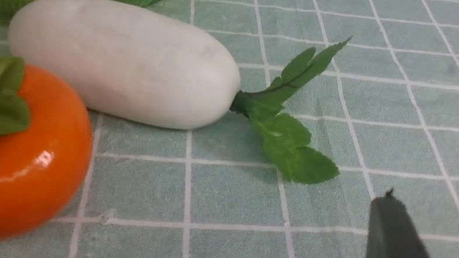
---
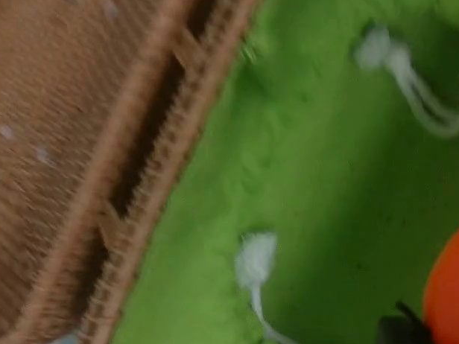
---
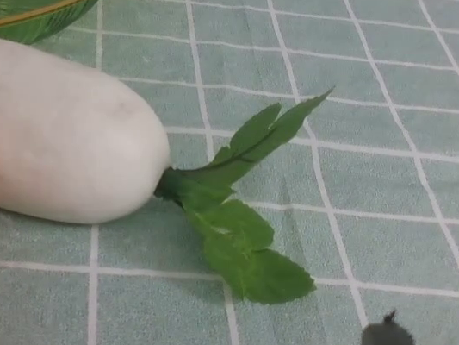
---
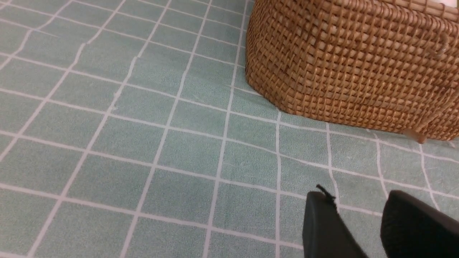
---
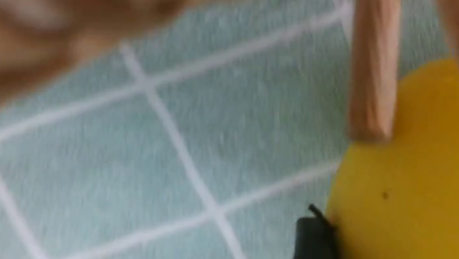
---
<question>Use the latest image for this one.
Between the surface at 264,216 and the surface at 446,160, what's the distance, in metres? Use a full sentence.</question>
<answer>The distance separating the surface at 264,216 and the surface at 446,160 is roughly 0.067m.</answer>
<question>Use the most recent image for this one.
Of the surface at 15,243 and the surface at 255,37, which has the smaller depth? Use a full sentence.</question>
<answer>Weighing the surface at 15,243 against the surface at 255,37 for camera distance, the nearer is the surface at 255,37.</answer>
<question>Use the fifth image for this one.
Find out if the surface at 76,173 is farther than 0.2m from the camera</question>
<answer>nope</answer>
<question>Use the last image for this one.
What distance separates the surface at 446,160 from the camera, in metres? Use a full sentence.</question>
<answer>The estimated depth of the surface at 446,160 from the camera is 0.096m.</answer>
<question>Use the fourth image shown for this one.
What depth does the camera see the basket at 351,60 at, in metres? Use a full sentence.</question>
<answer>From where the picture was taken, the basket at 351,60 is about 0.271m away.</answer>
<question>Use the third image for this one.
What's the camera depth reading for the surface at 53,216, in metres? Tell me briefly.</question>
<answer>From the lens, the surface at 53,216 is about 0.270m away.</answer>
